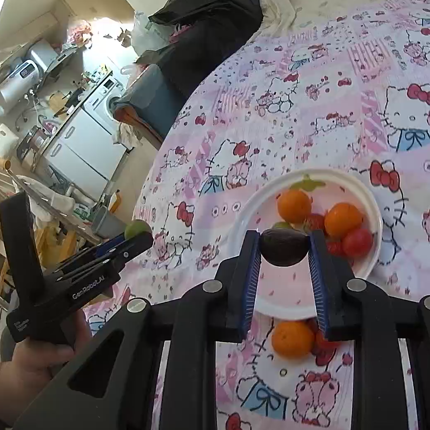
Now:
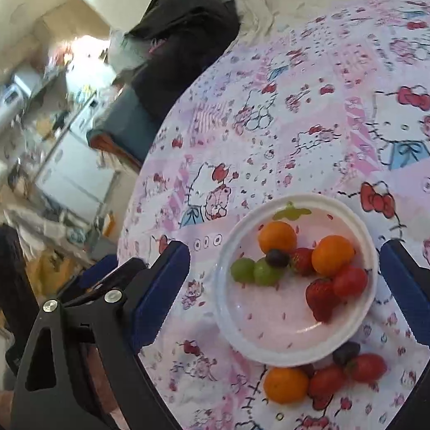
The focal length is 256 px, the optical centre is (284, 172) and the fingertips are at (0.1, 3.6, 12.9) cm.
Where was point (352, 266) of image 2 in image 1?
[360, 230]
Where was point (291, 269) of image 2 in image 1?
[305, 231]
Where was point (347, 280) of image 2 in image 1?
[355, 241]
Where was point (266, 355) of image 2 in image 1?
[276, 310]
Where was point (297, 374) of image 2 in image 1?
[304, 327]
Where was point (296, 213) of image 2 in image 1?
[312, 184]
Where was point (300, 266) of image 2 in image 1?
[313, 228]
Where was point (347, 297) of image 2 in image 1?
[355, 256]
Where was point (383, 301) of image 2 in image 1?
[386, 262]
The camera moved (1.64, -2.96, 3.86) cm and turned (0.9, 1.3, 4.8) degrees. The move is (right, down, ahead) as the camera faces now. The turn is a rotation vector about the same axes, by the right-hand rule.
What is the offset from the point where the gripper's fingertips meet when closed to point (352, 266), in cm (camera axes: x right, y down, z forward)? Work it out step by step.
In image 1: (360, 230)
Lens distortion: too large to triangulate
Estimated depth ≈ 21.4 cm
Right of the camera ≈ 6.2 cm
Down from the camera ≈ 8.5 cm
From the fingertips = (right, down, depth) − fingertips = (6.2, 8.5, 21.4) − (0.1, 3.6, 12.9) = (6.1, 4.9, 8.5) cm
Would the fingertips close on that exact spot? no
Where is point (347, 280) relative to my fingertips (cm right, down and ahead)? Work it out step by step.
In image 1: (355, 241)
Lens distortion: too large to triangulate
Estimated depth ≈ 20.6 cm
Right of the camera ≈ 5.6 cm
Down from the camera ≈ 9.5 cm
From the fingertips = (right, down, depth) − fingertips = (5.6, 9.5, 20.6) − (0.1, 3.6, 12.9) = (5.5, 5.9, 7.7) cm
Would the fingertips close on that exact spot? no
